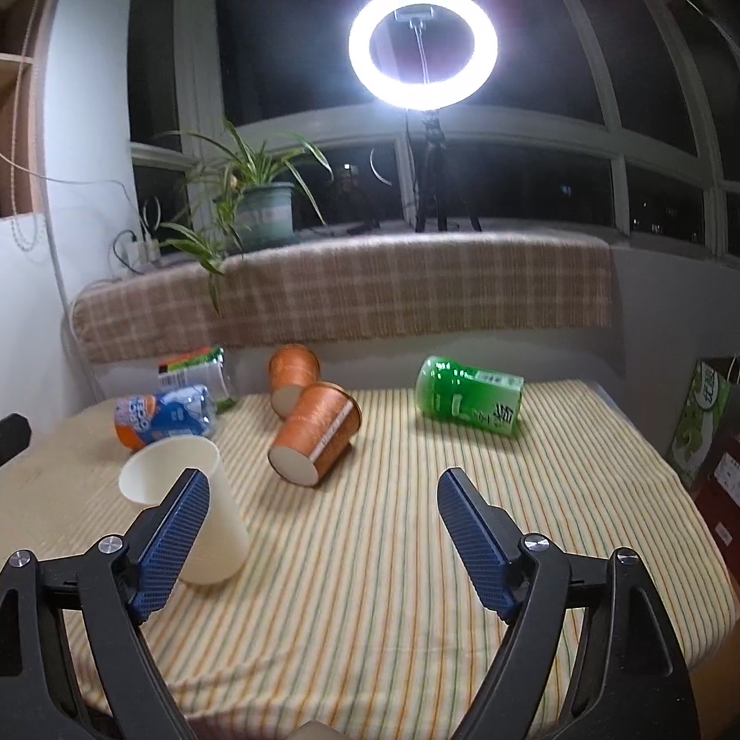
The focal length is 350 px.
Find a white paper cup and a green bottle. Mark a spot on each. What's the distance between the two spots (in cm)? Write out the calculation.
White paper cup: pixel (148, 476), depth ≈ 22.7 cm
Green bottle: pixel (451, 391), depth ≈ 35.4 cm
Gap across the image ≈ 27.0 cm
Depth gap = 35.4 − 22.7 = 12.7 cm
Total distance = √(gap across the image² + depth gap²) = √(27.0² + 12.7²) = 29.8 cm
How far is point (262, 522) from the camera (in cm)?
28.2
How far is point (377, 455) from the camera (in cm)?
34.8
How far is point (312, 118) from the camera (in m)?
0.95
